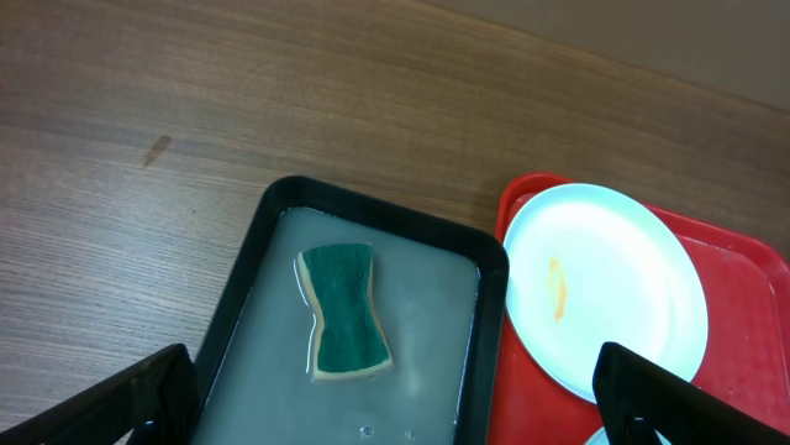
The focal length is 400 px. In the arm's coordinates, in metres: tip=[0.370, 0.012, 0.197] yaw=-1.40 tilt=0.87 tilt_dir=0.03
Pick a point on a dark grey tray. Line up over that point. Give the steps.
Dark grey tray: at (493, 322)
Where the gripper would land: (343, 383)
Error right in the image ≈ 0.104 m
Error up in the image ≈ 0.044 m
Image right, in the arm's axes = (cos(yaw), sin(yaw)) = (cos(-1.40), sin(-1.40)) = (0.170, -0.985)
Image up, in the arm's axes = (-sin(yaw), cos(yaw)) = (0.985, 0.170)
Move = error right * image right + error up * image up = 0.104 * (0.170, -0.985) + 0.044 * (0.985, 0.170) = (0.061, -0.095) m
New position = tip + move = (0.370, 0.012) + (0.061, -0.095) = (0.431, -0.083) m
Distance to move = sqrt(0.061^2 + (-0.095)^2) = 0.113 m
Lined up to begin with (within 0.02 m)? 0.113 >= 0.02, so no
